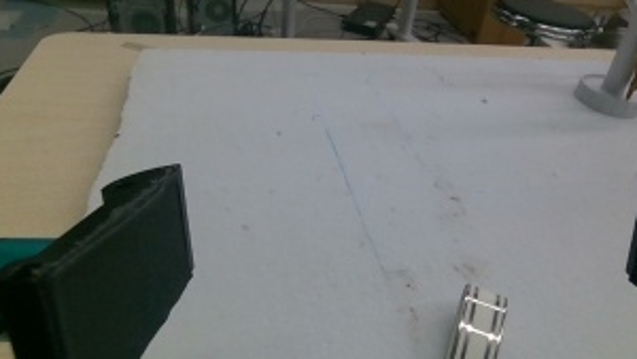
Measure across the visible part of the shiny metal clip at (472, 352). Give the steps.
Physical size ≈ 1.6 cm
Opposite edges: (451, 348), (494, 358)
Size in pixels = √((494 − 451)² + (358 − 348)²) = 44 px
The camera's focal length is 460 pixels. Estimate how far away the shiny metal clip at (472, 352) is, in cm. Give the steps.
Distance from the camera = focal length × physical size ÷ size in pixels = 460 × 1.6 ÷ 44 = 16.7 cm
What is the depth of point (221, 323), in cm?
18.5
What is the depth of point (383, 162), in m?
0.292
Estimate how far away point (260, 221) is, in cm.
23.5
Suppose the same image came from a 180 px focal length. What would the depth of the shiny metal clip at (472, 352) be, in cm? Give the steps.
Distance from the camera = focal length × physical size ÷ size in pixels = 180 × 1.6 ÷ 44 = 6.5 cm
